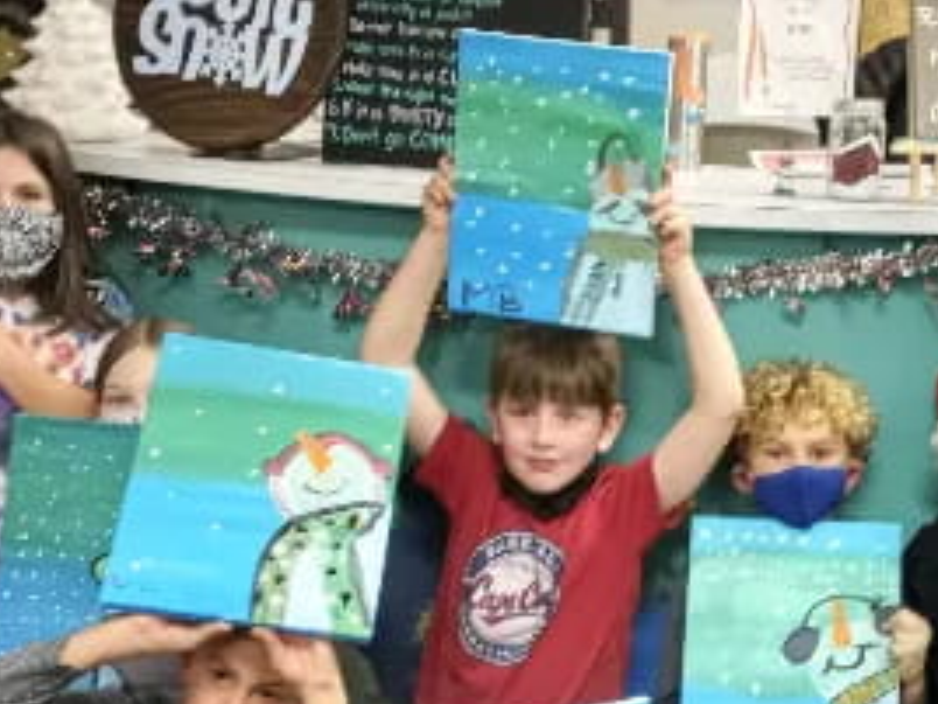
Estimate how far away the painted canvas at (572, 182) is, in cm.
230.9
